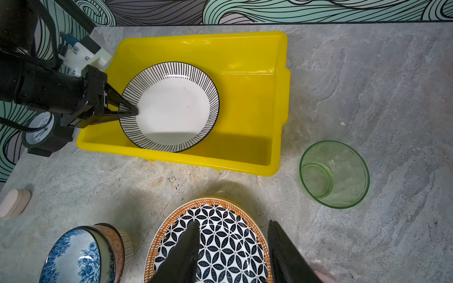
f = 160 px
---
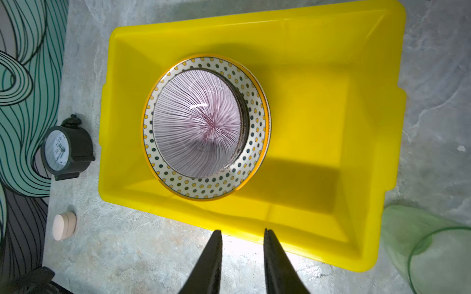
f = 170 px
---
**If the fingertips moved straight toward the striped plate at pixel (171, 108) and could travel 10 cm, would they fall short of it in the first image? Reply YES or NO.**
YES

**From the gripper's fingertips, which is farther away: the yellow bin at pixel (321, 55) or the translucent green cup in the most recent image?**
yellow bin

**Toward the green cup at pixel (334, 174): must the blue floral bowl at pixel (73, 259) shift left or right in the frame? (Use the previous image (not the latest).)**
right

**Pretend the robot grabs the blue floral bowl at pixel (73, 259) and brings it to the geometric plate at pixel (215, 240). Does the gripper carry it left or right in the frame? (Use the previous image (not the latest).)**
right

